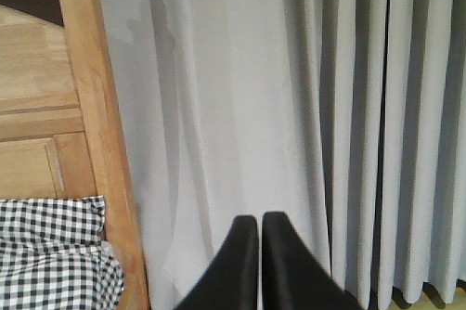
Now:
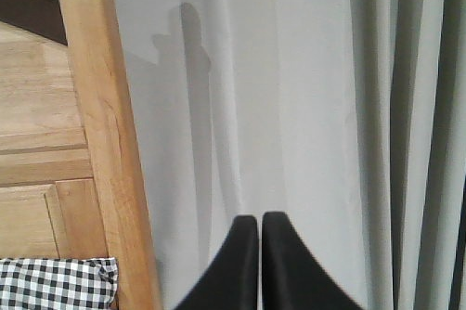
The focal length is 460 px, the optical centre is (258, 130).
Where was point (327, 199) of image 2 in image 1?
[270, 149]
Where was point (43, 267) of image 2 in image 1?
[45, 204]
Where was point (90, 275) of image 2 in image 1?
[83, 209]
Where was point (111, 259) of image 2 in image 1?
[100, 197]
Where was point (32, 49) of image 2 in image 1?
[36, 30]
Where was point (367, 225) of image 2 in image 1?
[305, 174]
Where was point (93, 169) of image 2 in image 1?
[84, 124]
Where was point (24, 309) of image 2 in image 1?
[32, 234]
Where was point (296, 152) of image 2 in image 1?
[245, 113]
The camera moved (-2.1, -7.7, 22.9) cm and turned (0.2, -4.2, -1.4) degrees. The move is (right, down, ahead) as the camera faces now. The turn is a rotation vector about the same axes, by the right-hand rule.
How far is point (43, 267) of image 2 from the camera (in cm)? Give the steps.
Match in image 1: (45, 204)
Lens distortion: small
Without the rotation = (45, 204) rotated by (-0.2, 4.2, 1.4) degrees = (83, 199)
Parallax in y = 199 - 267 = -68 px
Pixels from centre = 199 - 130 = 69 px
Depth = (focal length × move down - pixels from centre × move ahead) / parallax = (460 × (-7.7) - 69 × 22.9) / (-68) = (-3542 - 1580.1) / (-68) = -5122.1 / (-68) = 75.3 cm
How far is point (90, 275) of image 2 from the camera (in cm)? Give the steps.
Match in image 1: (83, 209)
Lens distortion: small
Without the rotation = (83, 209) rotated by (-0.2, 4.2, 1.4) degrees = (119, 205)
Parallax in y = 205 - 275 = -70 px
Pixels from centre = 205 - 130 = 75 px
Depth = (focal length × move down - pixels from centre × move ahead) / parallax = (460 × (-7.7) - 75 × 22.9) / (-70) = (-3542 - 1717.5) / (-70) = -5259.5 / (-70) = 75.1 cm
